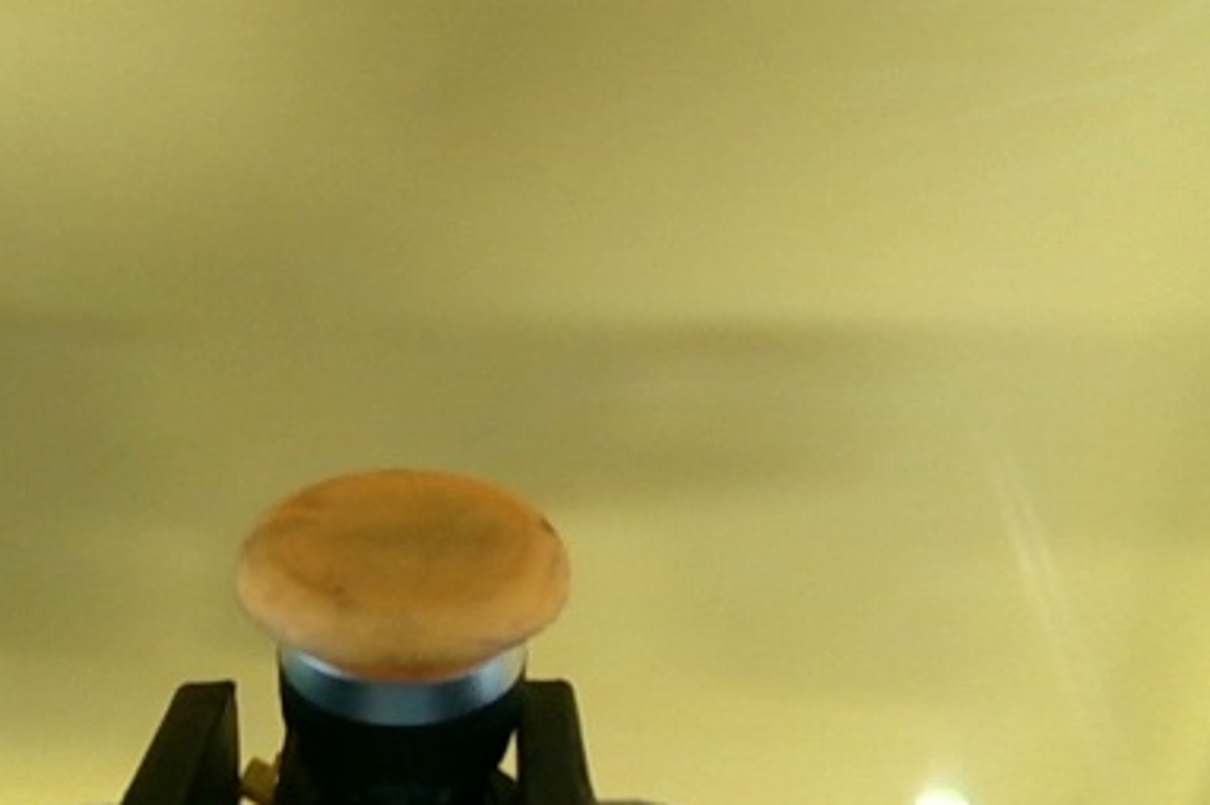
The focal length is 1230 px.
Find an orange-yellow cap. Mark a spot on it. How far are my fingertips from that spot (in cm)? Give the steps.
Where the fingertips would meet: pixel (373, 746), depth: about 16.4 cm
Orange-yellow cap: pixel (397, 562), depth: about 13.7 cm
Forward = object depth - fingertip depth = 13.7 - 16.4 = -2.7 cm
Right of the fingertips: about 0.4 cm
Down from the fingertips: about -3.0 cm
Distance = sqrt(forward^2 + right^2 + down^2) = sqrt((-2.7)^2 + 0.4^2 + (-3.0)^2) = 4.1 cm
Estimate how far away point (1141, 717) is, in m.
0.222
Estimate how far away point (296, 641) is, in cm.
13.2
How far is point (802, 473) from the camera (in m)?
0.206
